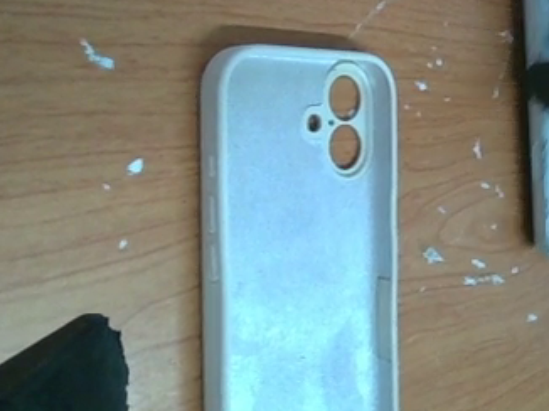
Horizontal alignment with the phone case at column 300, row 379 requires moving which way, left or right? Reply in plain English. I'm going with left.
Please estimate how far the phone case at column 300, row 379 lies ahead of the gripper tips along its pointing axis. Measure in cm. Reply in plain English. Around 9.0 centimeters forward.
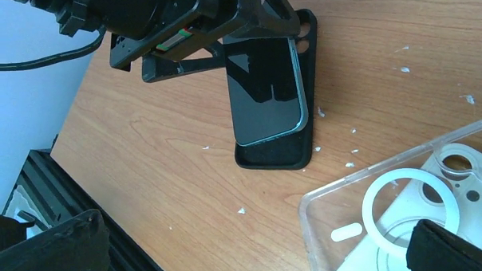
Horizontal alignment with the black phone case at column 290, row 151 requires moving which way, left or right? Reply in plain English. I'm going with right.
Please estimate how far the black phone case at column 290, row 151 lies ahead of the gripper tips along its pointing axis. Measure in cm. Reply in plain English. Around 15.8 centimeters forward.
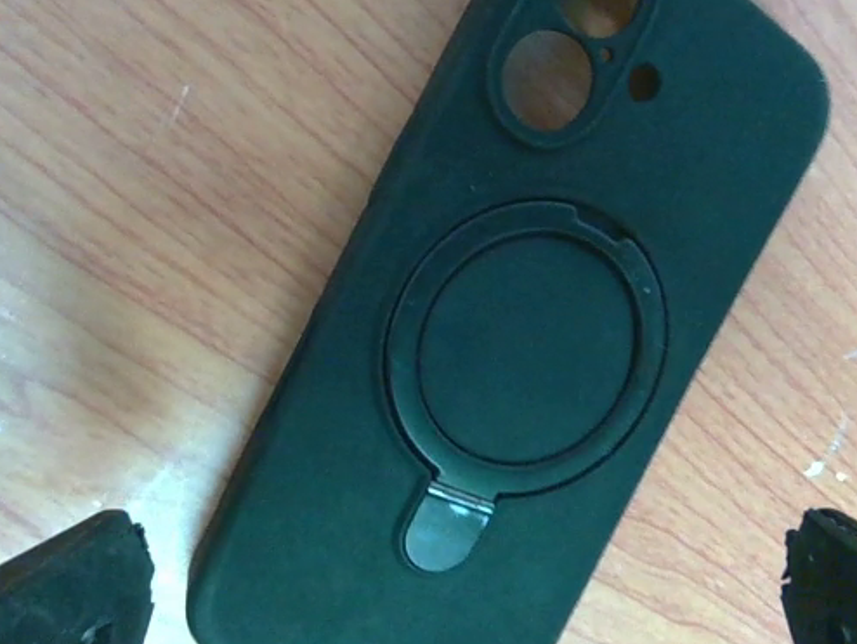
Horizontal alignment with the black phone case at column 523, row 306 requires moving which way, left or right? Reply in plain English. I'm going with right.
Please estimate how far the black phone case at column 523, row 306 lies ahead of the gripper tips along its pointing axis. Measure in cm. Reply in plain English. Around 4.0 centimeters forward.
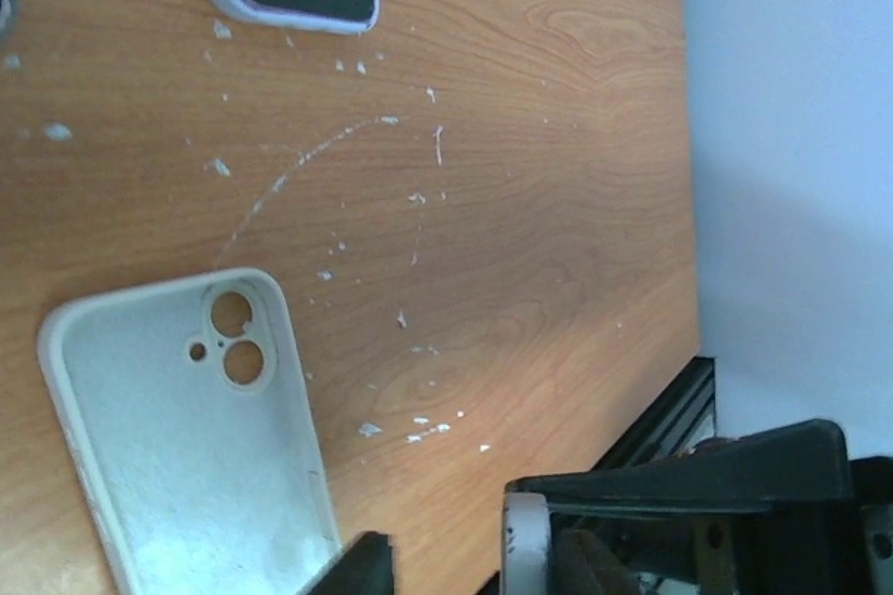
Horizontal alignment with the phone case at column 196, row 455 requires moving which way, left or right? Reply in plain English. I'm going with left.
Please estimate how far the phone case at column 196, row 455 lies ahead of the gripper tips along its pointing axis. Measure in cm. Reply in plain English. Around 8.8 centimeters forward.
